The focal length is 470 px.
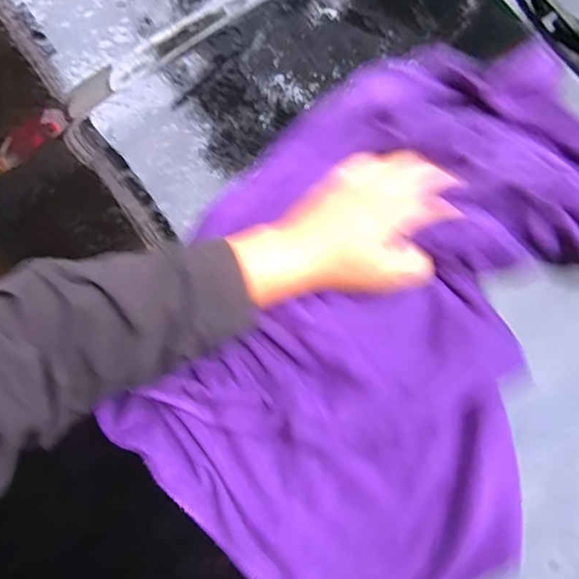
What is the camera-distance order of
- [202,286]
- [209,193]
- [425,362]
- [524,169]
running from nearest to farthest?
[202,286], [425,362], [524,169], [209,193]

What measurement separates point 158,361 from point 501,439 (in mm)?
283

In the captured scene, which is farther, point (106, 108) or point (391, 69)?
point (106, 108)

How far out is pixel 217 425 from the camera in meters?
0.407

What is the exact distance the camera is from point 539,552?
37.6 centimetres

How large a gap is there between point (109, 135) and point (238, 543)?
0.452 metres

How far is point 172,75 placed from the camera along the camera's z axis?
57.0 centimetres

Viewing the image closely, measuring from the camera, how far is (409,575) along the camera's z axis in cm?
35.8

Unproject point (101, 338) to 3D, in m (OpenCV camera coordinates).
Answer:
(-0.135, 0.035, 0.322)

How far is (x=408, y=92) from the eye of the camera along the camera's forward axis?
48.6 cm

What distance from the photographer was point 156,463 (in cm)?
40.1

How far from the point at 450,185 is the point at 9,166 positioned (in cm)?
47.5

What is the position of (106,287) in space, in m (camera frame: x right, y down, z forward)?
(-0.134, -0.001, 0.334)

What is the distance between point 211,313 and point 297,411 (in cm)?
11.1

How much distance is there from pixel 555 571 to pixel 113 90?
25.18 inches

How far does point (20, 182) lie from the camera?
0.522 metres

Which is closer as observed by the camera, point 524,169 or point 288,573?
point 288,573

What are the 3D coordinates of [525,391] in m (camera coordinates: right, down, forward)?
(0.196, 0.088, 0.412)

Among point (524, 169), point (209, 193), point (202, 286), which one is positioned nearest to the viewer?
point (202, 286)

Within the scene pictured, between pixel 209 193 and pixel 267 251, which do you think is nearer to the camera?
pixel 267 251

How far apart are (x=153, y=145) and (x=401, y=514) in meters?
0.446

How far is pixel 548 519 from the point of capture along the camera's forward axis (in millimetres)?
385

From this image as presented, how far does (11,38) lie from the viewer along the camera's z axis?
0.594 meters
